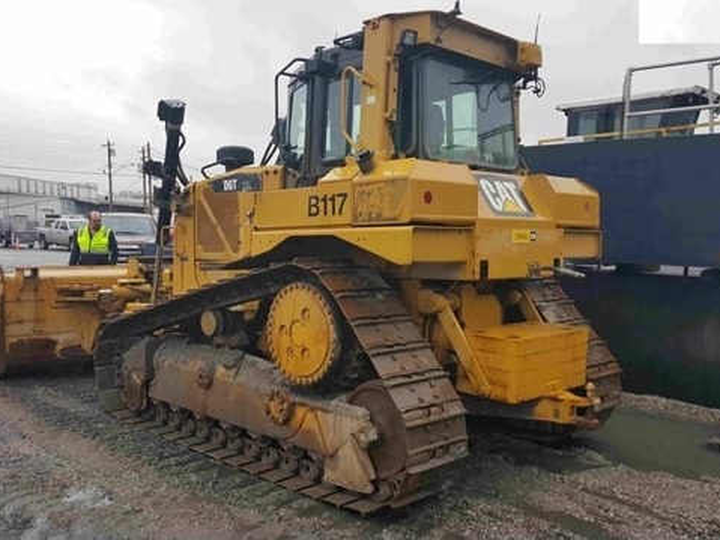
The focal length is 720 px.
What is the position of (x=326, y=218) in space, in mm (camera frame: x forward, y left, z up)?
(4577, 213, 328)

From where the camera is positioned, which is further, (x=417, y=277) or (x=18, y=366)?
(x=18, y=366)

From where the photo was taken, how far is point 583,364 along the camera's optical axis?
16.6ft

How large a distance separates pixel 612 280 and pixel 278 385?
4358 millimetres

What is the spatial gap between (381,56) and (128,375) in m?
3.74

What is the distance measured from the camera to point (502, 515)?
14.3 feet

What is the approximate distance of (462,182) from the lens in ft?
14.2

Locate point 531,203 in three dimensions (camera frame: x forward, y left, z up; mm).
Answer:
(5096, -1205, 466)

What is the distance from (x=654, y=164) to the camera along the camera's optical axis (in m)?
7.38

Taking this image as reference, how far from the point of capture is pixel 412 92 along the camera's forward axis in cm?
472

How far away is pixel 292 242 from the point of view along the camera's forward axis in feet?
16.3

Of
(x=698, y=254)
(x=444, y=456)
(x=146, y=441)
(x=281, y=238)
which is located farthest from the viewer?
(x=698, y=254)

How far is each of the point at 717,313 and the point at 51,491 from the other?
6022 millimetres

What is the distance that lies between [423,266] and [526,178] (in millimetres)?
1320

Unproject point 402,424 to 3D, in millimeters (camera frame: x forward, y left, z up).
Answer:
(4013, -234, -866)

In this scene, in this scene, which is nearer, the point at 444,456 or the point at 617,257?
the point at 444,456

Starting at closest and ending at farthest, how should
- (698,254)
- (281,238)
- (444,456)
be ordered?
(444,456) → (281,238) → (698,254)

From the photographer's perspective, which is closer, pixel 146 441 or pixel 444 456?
pixel 444 456

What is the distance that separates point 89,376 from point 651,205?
21.0 ft

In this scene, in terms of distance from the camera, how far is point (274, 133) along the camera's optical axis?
5.75 m

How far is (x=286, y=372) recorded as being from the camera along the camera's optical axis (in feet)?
15.4

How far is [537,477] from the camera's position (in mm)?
5046

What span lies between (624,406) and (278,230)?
13.5 ft
